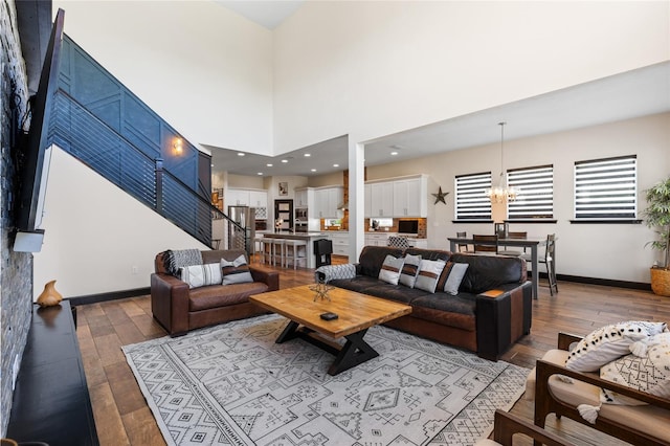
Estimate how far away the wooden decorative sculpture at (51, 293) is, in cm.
302.5
